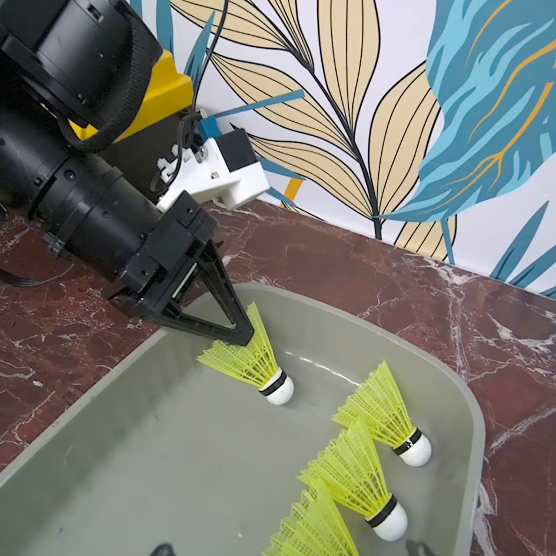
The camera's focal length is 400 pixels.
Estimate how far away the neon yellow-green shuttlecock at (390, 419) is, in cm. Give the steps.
True size ≈ 7.7 cm
Opposite edges: (357, 389), (430, 456)
Apparent size = √((430 − 357)² + (456 − 389)²) = 99 px
Distance = focal length × true size / apparent size = 400 × 7.7 / 99 = 31.1 cm
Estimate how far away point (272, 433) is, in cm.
33.9
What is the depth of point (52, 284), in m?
0.450
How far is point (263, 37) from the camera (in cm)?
52.2
